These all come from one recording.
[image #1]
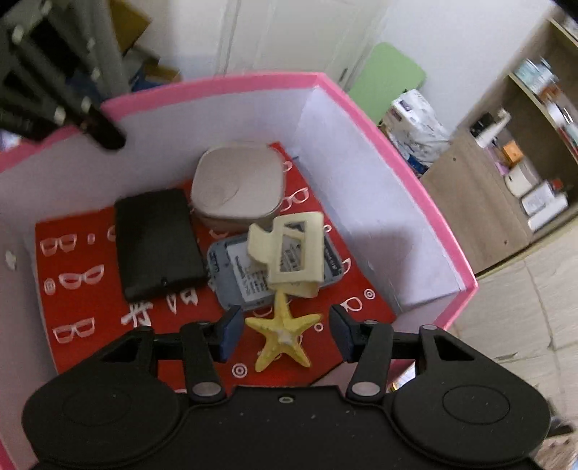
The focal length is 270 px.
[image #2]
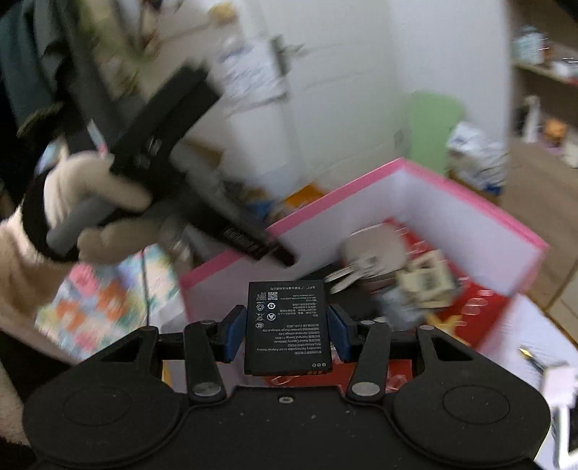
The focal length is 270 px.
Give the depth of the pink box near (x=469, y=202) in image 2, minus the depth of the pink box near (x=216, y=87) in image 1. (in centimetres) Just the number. 7.3
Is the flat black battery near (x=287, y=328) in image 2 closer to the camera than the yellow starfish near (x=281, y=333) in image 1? Yes
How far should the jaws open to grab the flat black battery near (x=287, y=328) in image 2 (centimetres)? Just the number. 3.8
